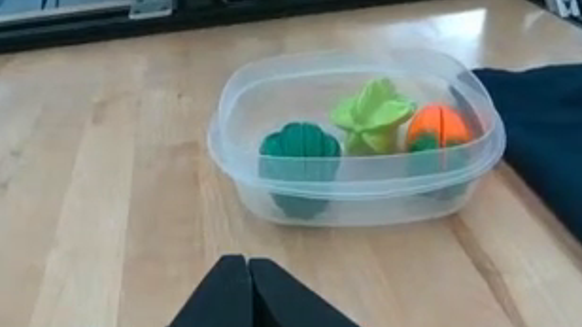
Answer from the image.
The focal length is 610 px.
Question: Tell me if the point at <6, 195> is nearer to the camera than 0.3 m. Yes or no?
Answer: No.

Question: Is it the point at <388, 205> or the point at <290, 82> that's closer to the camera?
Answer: The point at <388, 205> is in front.

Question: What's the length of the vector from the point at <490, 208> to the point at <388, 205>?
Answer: 0.064 m or so.

